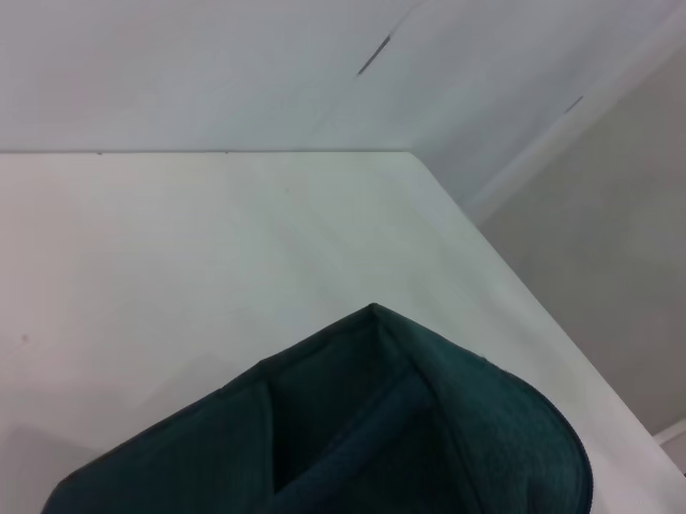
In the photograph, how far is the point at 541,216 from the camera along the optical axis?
1545 mm

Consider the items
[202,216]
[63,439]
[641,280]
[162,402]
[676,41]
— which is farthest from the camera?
[641,280]

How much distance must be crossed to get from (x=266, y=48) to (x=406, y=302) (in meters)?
0.269

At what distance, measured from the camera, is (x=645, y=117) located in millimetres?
1423

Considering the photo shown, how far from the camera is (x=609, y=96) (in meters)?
1.313

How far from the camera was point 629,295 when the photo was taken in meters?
1.480

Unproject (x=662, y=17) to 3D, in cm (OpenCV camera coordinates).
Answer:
(52.0, -38.7, 104.8)

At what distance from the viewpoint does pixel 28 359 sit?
1.100 feet

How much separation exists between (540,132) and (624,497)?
28.59 inches

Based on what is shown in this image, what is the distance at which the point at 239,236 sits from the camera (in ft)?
1.690

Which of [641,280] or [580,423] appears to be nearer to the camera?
[580,423]

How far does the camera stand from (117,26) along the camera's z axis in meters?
0.374

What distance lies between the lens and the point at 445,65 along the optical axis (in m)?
0.694

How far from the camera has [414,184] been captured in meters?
0.813

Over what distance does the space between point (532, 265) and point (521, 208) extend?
0.139 meters

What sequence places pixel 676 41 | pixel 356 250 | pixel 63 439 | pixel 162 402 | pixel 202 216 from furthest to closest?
pixel 676 41
pixel 356 250
pixel 202 216
pixel 162 402
pixel 63 439

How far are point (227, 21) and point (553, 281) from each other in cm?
128.5

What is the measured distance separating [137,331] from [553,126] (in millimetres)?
1027

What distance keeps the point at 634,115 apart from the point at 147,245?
129.5 centimetres

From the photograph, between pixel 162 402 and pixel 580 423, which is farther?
pixel 580 423

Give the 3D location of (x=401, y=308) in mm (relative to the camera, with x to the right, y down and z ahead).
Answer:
(61, 46, 605)

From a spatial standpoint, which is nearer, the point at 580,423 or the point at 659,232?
the point at 580,423

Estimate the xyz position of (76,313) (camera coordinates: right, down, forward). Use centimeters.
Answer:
(-14.7, 3.0, 37.2)
